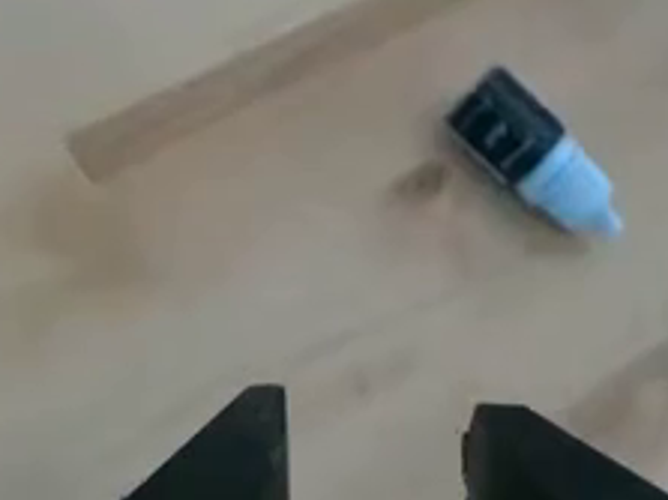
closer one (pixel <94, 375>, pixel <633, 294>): pixel <94, 375>
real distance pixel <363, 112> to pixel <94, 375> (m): 0.091
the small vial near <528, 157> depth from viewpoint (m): 0.226
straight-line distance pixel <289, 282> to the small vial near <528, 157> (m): 0.064
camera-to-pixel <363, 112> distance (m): 0.232
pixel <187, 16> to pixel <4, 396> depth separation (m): 0.049
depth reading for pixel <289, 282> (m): 0.207
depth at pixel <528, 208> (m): 0.237
